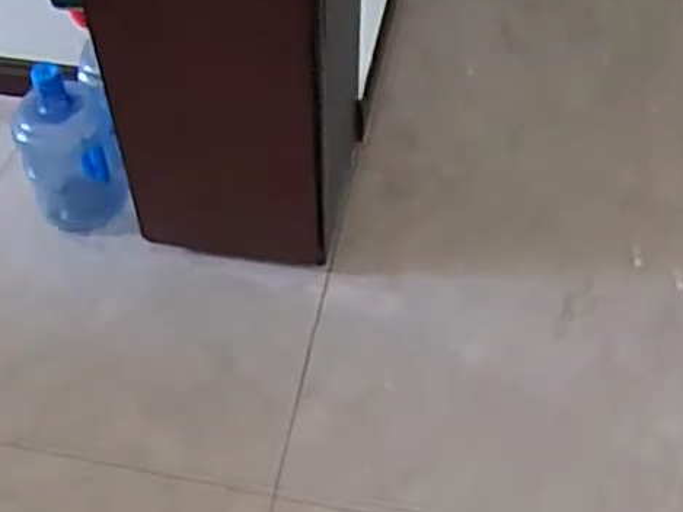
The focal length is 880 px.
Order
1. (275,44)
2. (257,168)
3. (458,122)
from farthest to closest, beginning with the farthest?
(458,122) > (257,168) > (275,44)

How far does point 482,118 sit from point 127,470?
1.119 meters

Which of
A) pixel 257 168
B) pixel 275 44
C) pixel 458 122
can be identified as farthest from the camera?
pixel 458 122

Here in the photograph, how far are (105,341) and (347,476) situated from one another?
1.781ft

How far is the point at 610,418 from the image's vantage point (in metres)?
1.560

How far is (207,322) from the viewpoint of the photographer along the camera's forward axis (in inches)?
66.52

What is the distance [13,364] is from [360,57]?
0.929m

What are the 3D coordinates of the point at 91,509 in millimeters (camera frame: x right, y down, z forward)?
(-428, 432, 1526)

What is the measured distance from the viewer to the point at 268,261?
5.813ft

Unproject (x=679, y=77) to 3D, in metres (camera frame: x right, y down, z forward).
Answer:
(0.813, -0.431, 2.139)

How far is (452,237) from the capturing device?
1844 mm

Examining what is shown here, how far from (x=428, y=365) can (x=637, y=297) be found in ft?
1.465

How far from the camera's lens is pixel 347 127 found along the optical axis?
1806 millimetres

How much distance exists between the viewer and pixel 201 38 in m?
1.384

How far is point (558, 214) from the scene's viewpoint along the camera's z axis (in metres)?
1.894

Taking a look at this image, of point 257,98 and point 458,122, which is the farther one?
point 458,122

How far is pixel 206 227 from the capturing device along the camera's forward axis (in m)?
1.746

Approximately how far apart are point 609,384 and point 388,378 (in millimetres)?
392

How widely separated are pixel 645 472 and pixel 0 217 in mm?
1383

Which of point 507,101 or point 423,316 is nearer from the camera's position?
point 423,316

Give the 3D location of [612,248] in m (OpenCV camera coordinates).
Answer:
(0.555, -0.018, 1.840)

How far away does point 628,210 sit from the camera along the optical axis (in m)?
1.893

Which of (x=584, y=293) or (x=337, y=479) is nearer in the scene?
(x=337, y=479)
